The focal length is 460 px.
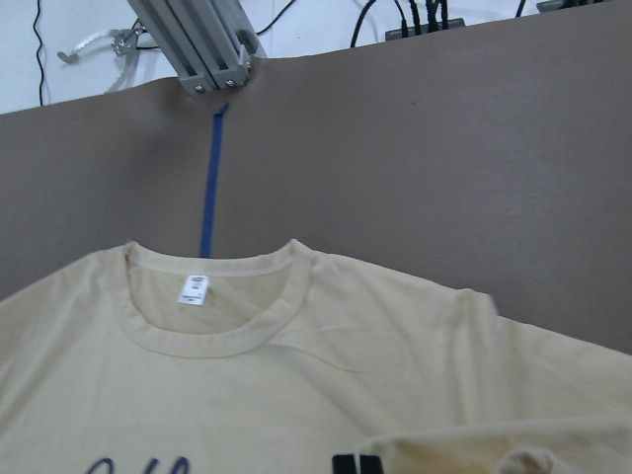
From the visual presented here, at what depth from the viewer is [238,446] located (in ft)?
1.028

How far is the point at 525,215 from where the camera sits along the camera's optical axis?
335 millimetres

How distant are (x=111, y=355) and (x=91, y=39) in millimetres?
557

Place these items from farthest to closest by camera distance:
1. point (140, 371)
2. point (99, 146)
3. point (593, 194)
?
point (99, 146)
point (140, 371)
point (593, 194)

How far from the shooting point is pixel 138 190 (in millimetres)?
434

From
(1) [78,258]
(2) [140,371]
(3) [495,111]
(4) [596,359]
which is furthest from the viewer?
(1) [78,258]

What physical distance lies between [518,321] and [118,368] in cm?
30.1

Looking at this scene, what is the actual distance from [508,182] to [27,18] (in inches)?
34.18

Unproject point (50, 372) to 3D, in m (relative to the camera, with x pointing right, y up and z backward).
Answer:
(-0.218, -0.112, -0.372)

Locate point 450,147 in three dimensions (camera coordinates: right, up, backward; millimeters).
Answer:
(109, 72, -374)

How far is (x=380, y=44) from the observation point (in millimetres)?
438

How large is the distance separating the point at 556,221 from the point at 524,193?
0.101 ft

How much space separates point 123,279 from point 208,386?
126 millimetres

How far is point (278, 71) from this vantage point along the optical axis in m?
0.453

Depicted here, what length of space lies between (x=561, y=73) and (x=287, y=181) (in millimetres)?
245

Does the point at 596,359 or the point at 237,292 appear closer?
the point at 596,359

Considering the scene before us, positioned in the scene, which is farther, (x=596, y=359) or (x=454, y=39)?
(x=454, y=39)

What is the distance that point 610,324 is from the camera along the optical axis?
29.2cm

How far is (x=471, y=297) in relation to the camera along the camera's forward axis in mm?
319

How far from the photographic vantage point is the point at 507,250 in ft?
1.074

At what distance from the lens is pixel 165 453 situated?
12.72 inches

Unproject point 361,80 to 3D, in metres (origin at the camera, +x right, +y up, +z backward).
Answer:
(0.042, 0.144, -0.425)

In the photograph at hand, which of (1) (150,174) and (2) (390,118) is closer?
(2) (390,118)
